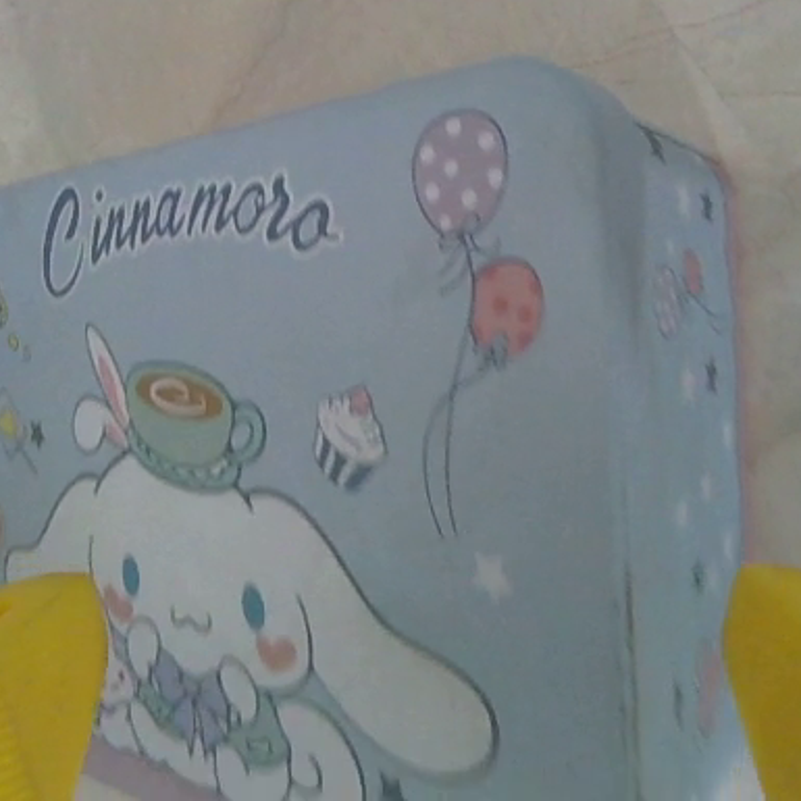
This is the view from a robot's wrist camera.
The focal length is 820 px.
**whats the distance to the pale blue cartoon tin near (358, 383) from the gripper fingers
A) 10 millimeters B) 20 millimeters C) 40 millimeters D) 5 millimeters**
C) 40 millimeters

